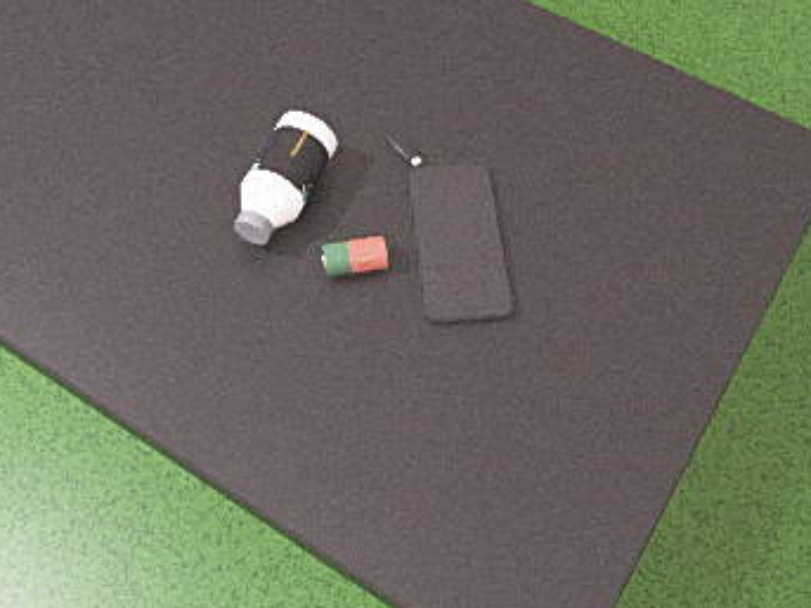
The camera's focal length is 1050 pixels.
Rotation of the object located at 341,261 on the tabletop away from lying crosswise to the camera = 11°
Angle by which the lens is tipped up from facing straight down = 27°
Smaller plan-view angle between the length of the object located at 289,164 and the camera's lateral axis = 67°
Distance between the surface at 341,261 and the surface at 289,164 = 9.0 centimeters
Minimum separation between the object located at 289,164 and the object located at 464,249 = 6.5 centimeters
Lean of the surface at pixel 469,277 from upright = 90°
